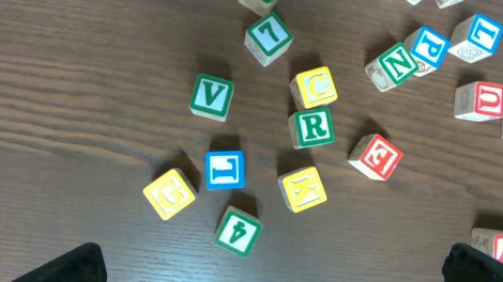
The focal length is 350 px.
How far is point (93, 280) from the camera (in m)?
0.09
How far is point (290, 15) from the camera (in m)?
0.33
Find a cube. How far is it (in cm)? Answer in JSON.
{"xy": [267, 34], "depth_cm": 29.0}
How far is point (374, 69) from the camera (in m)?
0.31
